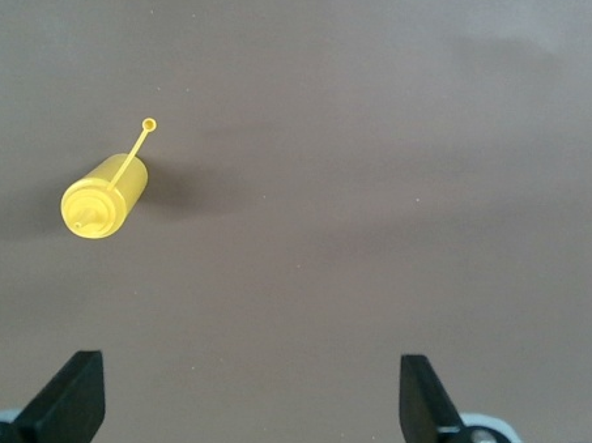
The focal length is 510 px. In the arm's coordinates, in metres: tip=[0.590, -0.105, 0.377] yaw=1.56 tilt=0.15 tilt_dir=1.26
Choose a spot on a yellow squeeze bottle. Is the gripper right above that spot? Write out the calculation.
Yellow squeeze bottle: at (96, 204)
Where the gripper would land: (225, 182)
Gap right in the image ≈ -0.098 m
Gap up in the image ≈ 0.010 m, ignoring height (the point only appears below the landing spot because of the viewpoint)
Image right, in the arm's axes = (cos(yaw), sin(yaw)) = (cos(1.56), sin(1.56)) = (0.011, 1.000)
Image up, in the arm's axes = (-sin(yaw), cos(yaw)) = (-1.000, 0.011)
Move = gap right × image right + gap up × image up = -0.098 × (0.011, 1.000) + 0.010 × (-1.000, 0.011) = (-0.011, -0.098) m
New position = tip + move = (0.590, -0.105) + (-0.011, -0.098) = (0.579, -0.203) m
Length of the move = √((-0.011)² + (-0.098)²) = 0.099 m
Lined up (within 0.02 m)? 0.099 ≥ 0.02, so no
